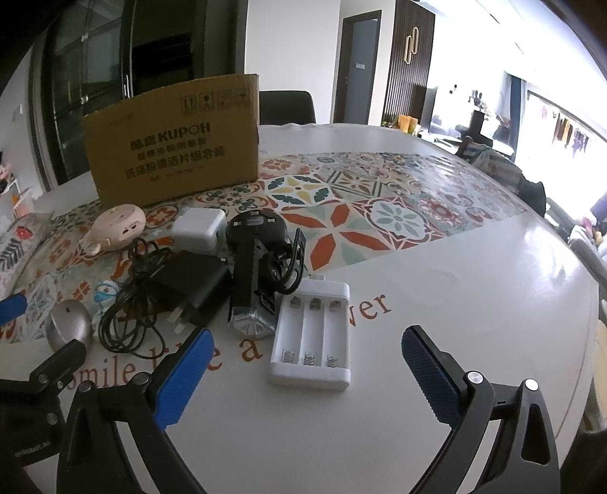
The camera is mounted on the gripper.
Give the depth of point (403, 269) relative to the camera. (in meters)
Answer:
0.202 meters
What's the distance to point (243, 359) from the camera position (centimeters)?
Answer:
13.5 centimeters
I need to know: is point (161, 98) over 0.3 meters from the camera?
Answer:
nope
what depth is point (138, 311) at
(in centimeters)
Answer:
13.7 centimeters
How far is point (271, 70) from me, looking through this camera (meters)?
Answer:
1.054 meters
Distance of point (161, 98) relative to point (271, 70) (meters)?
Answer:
1.314 meters
